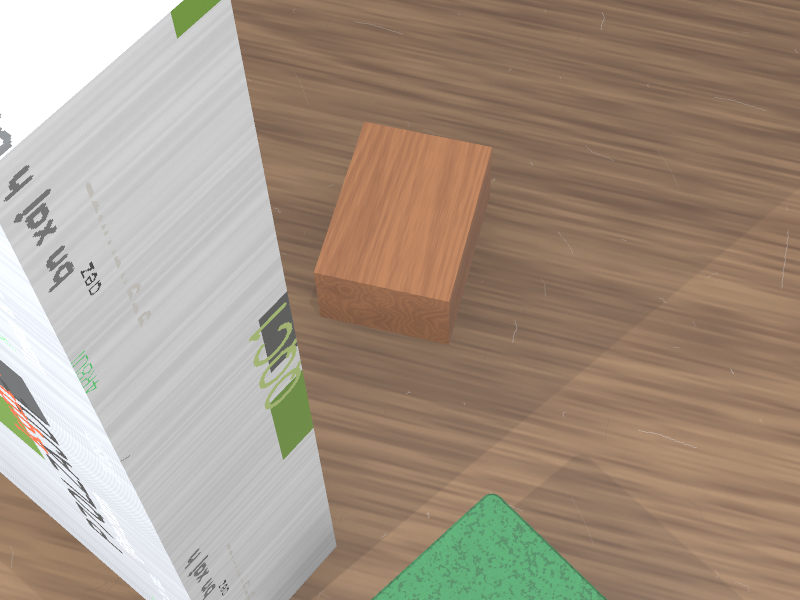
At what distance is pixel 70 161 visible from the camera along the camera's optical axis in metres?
0.24

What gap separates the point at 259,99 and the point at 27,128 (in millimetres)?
372

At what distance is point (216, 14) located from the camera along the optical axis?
0.25m

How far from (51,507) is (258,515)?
10.3 cm

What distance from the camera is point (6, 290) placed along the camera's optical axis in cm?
27.2

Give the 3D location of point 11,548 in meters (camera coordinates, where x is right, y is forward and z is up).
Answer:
(-0.136, 0.505, -0.087)

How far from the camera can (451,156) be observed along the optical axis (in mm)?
540

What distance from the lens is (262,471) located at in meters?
0.40

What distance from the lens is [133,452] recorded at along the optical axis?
1.073 ft

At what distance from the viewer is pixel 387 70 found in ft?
1.98

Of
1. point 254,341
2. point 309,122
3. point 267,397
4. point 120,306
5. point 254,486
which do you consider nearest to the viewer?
point 120,306

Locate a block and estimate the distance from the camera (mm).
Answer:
[404, 232], 524 mm

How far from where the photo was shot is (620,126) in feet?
1.92

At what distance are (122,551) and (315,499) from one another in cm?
6.1

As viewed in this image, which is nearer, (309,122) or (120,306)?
(120,306)

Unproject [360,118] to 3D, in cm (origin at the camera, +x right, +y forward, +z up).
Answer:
(-1.6, 59.0, 7.4)

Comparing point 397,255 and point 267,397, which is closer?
point 267,397

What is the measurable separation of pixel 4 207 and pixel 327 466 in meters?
0.29
